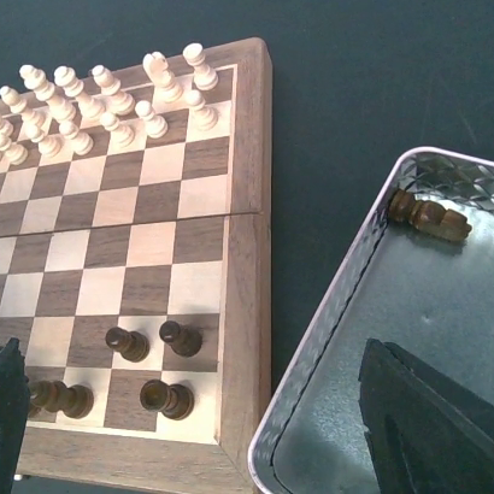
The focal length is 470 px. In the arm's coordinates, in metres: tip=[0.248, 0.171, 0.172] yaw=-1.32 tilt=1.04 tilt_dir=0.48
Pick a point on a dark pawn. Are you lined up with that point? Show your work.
Dark pawn: at (172, 400)
Spot straight below the gripper: (312, 440)
Offset right in the picture ~ -0.056 m
Offset up in the picture ~ 0.015 m
Picture right, in the arm's axes = (cos(yaw), sin(yaw)) = (cos(-1.32), sin(-1.32)) = (0.248, -0.969)
Picture up, in the arm's axes = (-sin(yaw), cos(yaw)) = (0.969, 0.248)
Move = offset right * picture right + offset up * picture up = -0.056 * (0.248, -0.969) + 0.015 * (0.969, 0.248) = (0.001, 0.058) m
Goal = tip + move = (0.248, 0.171) + (0.001, 0.058) = (0.249, 0.229) m
Length of the move = sqrt(0.001**2 + 0.058**2) = 0.058 m
Lined up (within 0.02 m)? 0.058 >= 0.02, so no
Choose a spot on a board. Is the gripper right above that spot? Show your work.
Board: at (43, 252)
Spot straight below the gripper: (312, 440)
Offset right in the picture ~ -0.157 m
Offset up in the picture ~ 0.116 m
Picture right, in the arm's axes = (cos(yaw), sin(yaw)) = (cos(-1.32), sin(-1.32)) = (0.248, -0.969)
Picture up, in the arm's axes = (-sin(yaw), cos(yaw)) = (0.969, 0.248)
Move = offset right * picture right + offset up * picture up = -0.157 * (0.248, -0.969) + 0.116 * (0.969, 0.248) = (0.073, 0.181) m
Goal = tip + move = (0.248, 0.171) + (0.073, 0.181) = (0.321, 0.352) m
Length of the move = sqrt(0.073**2 + 0.181**2) = 0.195 m
Lined up (within 0.02 m)? 0.195 >= 0.02, so no
